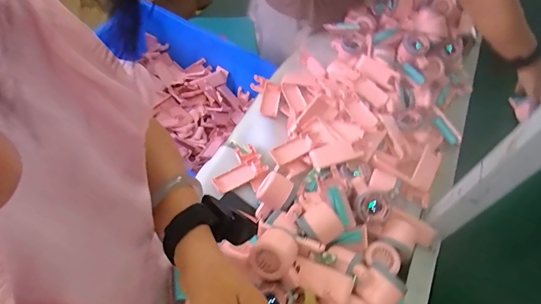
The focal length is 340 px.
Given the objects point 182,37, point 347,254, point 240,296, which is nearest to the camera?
point 240,296

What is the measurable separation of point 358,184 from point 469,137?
0.568 m

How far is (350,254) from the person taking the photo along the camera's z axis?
518 mm

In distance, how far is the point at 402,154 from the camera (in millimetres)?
674

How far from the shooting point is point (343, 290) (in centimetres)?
45.6

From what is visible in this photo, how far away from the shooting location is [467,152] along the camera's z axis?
100.2cm

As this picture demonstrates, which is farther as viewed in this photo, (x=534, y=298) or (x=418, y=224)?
(x=534, y=298)

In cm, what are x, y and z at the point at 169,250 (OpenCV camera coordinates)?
(-10.4, 10.1, 35.1)

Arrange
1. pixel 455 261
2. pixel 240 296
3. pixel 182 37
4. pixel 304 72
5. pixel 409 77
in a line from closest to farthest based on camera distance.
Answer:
pixel 240 296 < pixel 409 77 < pixel 304 72 < pixel 182 37 < pixel 455 261

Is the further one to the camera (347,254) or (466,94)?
(466,94)

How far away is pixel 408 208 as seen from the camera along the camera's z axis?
0.648m

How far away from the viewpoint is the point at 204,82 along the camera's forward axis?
3.292ft

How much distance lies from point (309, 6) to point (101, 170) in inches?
30.00

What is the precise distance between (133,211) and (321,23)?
756mm

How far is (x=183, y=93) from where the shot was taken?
1.003m

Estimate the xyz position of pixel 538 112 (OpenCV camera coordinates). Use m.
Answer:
(0.316, -0.047, 0.405)

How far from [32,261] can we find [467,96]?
0.913 metres

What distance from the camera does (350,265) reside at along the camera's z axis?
494 mm

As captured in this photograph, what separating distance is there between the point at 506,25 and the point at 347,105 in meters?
0.348

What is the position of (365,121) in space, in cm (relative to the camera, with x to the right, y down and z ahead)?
(18.9, -6.1, 68.2)

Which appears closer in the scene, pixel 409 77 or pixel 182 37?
pixel 409 77

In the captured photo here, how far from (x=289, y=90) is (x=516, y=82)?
19.90 inches

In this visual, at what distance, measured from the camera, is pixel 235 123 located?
0.997 m
